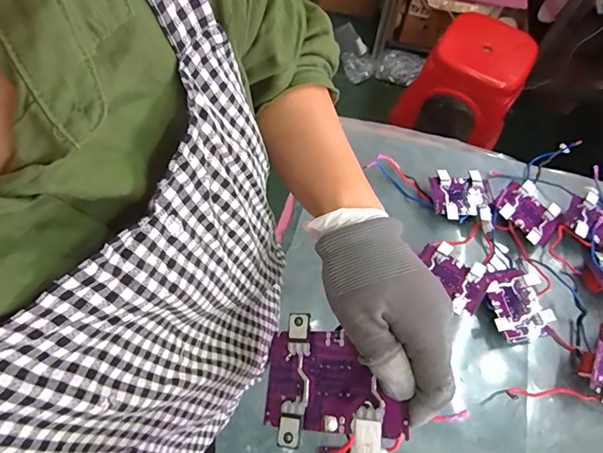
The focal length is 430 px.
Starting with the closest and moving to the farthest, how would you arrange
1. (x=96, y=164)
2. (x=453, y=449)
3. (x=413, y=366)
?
1. (x=96, y=164)
2. (x=413, y=366)
3. (x=453, y=449)

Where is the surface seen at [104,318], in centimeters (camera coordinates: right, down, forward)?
(-8.7, 4.0, 18.8)

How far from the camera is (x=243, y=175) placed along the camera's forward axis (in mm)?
248

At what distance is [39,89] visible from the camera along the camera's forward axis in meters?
0.138

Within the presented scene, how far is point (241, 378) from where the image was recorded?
0.315 meters

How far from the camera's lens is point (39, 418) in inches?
7.17

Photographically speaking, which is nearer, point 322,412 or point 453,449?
point 322,412

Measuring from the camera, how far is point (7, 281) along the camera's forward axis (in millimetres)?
157

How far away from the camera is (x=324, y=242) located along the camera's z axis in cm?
28.1

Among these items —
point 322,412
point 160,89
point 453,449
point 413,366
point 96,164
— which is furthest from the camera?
point 453,449

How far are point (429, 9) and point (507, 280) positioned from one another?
1.388 m

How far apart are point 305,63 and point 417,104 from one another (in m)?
1.204

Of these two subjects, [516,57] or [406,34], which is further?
[406,34]

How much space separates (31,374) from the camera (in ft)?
0.580

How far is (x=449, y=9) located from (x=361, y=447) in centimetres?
171.2

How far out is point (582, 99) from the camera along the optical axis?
5.341 feet

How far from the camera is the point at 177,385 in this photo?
242mm

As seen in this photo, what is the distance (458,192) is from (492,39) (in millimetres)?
932

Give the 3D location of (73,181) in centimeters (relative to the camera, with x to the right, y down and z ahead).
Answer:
(-8.8, -1.7, 16.5)

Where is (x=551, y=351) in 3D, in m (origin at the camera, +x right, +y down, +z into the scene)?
(0.342, 0.170, 0.584)

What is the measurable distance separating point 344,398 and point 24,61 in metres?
0.248

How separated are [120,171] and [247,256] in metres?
0.107

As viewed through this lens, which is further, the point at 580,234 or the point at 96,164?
the point at 580,234
